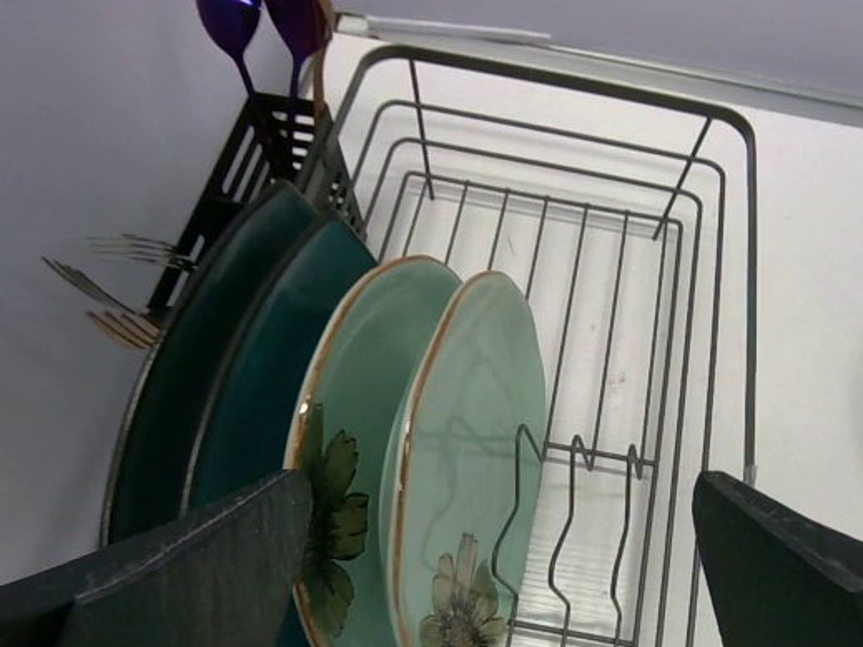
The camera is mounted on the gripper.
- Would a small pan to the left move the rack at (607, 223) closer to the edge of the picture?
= yes
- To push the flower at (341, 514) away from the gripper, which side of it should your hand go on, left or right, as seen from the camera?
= right
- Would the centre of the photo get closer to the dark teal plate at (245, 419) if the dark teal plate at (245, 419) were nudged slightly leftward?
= no
